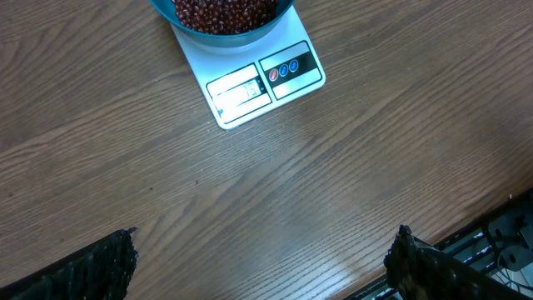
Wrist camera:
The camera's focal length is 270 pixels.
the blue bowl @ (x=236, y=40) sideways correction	32 mm to the left
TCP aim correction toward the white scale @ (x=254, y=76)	16 mm to the left, 6 mm up
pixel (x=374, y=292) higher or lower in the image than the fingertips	lower
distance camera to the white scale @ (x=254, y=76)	341 mm
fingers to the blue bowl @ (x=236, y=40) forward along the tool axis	230 mm
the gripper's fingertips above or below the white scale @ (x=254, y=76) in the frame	below
